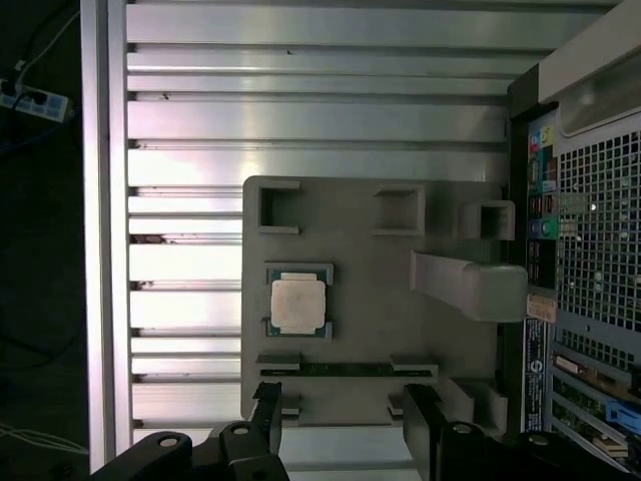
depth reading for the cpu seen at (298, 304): 12.4in.
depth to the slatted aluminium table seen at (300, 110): 13.0in.
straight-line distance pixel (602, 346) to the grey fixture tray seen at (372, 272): 6.4in.
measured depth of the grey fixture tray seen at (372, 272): 13.0in.
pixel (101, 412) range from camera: 13.1in.
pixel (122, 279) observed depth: 13.0in.
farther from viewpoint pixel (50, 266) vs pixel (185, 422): Pixel (50, 266).
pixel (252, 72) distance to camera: 13.0in.
